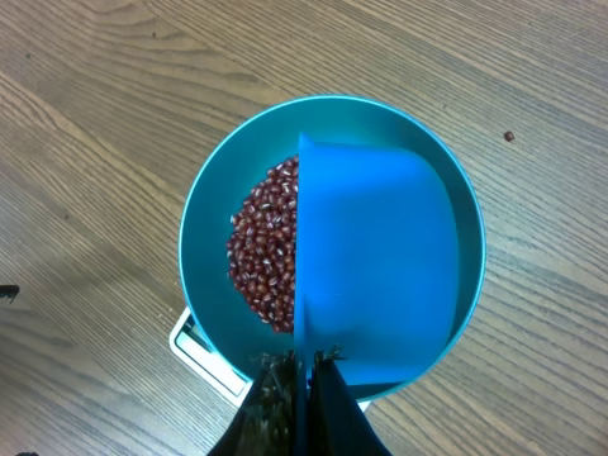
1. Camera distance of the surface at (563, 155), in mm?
291 mm.
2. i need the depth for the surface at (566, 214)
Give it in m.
Close to 0.288 m.
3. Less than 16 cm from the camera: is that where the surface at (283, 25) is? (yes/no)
no
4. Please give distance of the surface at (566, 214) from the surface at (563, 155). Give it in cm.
Around 4.3 cm, point to point.
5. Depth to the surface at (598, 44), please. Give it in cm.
It's roughly 29.2 cm from the lens.
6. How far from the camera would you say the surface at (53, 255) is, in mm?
375 mm from the camera.
